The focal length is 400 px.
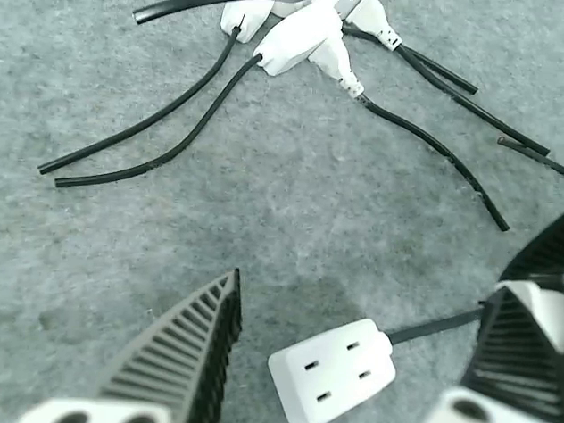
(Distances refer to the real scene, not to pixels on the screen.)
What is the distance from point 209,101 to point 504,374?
0.618 ft

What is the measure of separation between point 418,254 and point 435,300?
0.084ft

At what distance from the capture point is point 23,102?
0.187 m

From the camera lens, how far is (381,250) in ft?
0.713

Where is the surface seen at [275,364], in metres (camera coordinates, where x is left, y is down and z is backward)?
(0.003, 0.063, -0.165)

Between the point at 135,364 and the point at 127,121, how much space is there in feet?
0.482

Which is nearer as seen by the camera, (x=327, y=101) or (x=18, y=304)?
(x=18, y=304)

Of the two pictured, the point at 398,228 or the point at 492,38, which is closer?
the point at 398,228

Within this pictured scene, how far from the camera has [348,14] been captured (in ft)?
0.920

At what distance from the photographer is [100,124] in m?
0.195

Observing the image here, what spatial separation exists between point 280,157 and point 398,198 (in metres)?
0.074

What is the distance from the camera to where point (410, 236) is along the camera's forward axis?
227 mm

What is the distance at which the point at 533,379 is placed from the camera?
7.9 cm

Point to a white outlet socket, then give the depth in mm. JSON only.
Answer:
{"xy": [332, 371], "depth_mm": 160}

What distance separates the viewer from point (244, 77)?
0.236 m

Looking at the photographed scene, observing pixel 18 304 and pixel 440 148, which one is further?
pixel 440 148

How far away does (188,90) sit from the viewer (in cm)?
21.7

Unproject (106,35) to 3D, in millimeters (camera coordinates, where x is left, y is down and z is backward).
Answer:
(94, -95, -217)
